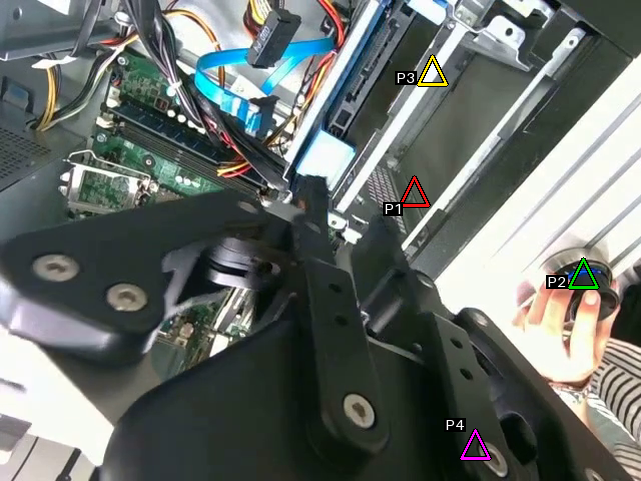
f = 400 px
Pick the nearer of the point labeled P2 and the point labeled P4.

The point labeled P4.

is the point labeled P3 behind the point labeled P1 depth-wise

No.

